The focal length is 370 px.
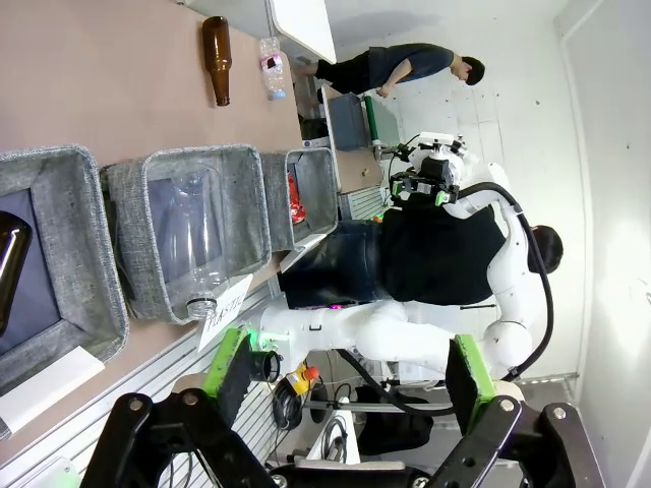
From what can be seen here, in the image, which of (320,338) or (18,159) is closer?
(18,159)

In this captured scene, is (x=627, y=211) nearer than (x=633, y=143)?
No

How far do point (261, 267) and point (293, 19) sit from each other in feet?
3.050

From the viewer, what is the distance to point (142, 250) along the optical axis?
0.407 m

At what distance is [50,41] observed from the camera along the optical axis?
327 millimetres

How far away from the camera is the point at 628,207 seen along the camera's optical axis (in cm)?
224.6

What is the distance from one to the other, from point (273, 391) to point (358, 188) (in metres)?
1.524

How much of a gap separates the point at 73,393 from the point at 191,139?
0.461 metres

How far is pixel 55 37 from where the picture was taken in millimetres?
333

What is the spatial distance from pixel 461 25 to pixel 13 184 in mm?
3616

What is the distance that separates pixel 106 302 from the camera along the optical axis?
35.8cm

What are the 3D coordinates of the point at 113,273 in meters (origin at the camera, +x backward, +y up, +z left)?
(-0.347, -0.026, 0.225)

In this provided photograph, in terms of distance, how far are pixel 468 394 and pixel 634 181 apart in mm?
3132

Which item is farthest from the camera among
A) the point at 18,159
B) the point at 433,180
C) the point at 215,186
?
the point at 433,180

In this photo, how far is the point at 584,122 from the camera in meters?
2.691

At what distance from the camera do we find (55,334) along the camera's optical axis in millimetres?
337

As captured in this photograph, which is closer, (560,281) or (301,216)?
(301,216)

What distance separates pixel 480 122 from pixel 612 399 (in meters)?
2.920

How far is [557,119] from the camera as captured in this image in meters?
2.828

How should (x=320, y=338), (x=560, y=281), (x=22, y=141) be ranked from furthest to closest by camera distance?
(x=560, y=281), (x=320, y=338), (x=22, y=141)

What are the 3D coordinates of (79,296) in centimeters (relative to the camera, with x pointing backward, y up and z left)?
(-36.1, -5.4, 28.6)

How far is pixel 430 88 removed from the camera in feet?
10.286

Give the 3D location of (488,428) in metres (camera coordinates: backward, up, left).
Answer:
(-0.084, -0.048, -0.044)
